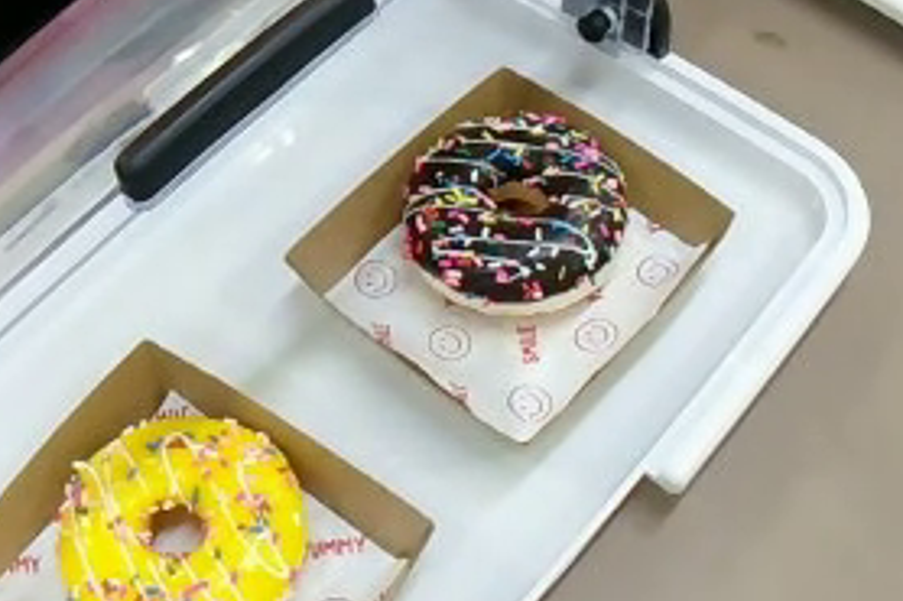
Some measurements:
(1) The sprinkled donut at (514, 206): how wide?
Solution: 4 in
